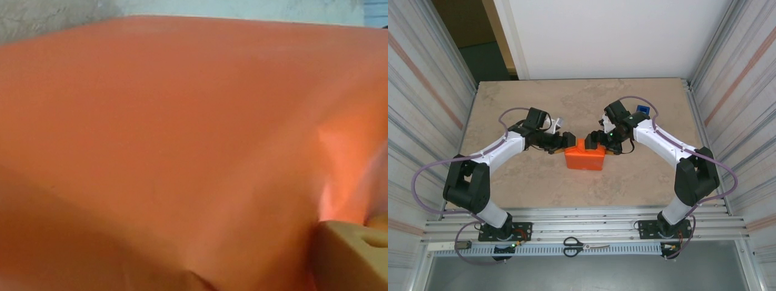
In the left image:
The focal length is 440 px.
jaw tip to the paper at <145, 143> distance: 2 centimeters
